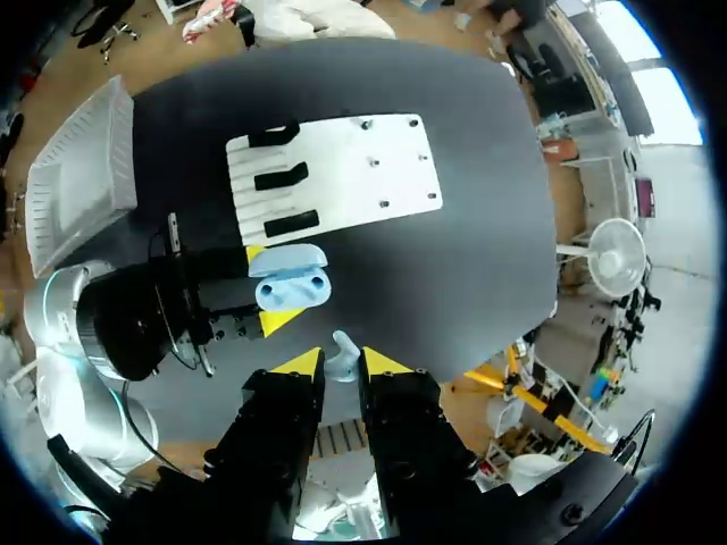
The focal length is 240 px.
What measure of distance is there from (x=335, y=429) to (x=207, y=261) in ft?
2.083

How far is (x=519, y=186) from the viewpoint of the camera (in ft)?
1.289

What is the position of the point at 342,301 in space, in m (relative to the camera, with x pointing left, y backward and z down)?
(0.011, -0.341, 0.052)

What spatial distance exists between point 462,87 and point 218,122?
44.3cm

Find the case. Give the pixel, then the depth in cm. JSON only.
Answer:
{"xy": [292, 279], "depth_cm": 15.0}

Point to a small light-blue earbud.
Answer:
(342, 349)

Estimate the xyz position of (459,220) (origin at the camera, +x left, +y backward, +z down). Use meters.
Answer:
(-0.181, -0.366, -0.073)

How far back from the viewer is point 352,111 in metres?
0.308

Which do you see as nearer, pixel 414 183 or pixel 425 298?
pixel 414 183

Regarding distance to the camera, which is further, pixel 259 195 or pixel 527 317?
pixel 527 317

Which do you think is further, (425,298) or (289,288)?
(425,298)

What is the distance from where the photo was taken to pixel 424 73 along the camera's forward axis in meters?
0.320

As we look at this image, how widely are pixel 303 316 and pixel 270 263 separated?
0.210 m

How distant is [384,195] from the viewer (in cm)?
32.8

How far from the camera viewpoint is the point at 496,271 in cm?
39.9

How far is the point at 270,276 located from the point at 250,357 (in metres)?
0.242

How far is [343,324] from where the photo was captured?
1.137 ft

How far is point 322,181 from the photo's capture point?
12.10 inches

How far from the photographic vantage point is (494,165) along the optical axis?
1.220 ft
